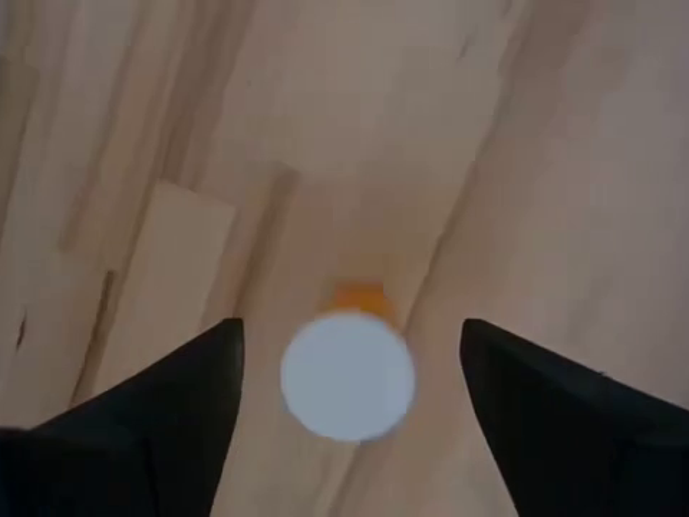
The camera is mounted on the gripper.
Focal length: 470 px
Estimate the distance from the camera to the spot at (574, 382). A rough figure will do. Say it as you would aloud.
Seventy-five millimetres.
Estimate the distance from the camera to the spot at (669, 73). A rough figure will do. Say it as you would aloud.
One hundred ninety-six millimetres.
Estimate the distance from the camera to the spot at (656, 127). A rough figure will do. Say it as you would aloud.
Two hundred millimetres.
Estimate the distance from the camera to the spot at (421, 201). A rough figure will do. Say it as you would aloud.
Two hundred ten millimetres.
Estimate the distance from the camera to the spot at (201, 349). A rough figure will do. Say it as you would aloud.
Eighty-three millimetres.
